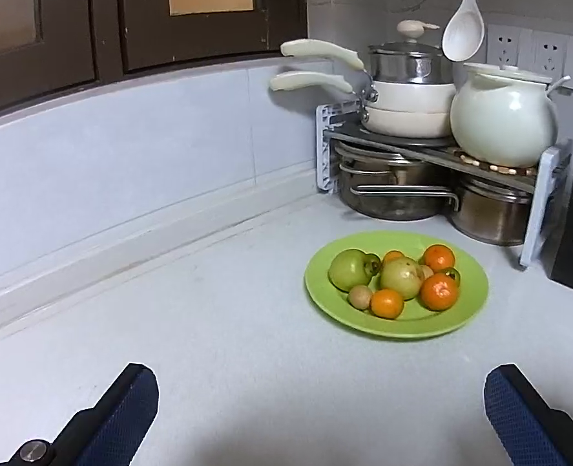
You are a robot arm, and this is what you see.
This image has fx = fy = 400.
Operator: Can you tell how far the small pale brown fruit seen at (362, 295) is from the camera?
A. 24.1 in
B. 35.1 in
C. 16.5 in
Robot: C
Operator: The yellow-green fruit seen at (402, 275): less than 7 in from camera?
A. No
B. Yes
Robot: A
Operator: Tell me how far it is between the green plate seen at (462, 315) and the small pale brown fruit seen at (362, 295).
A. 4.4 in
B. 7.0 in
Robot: A
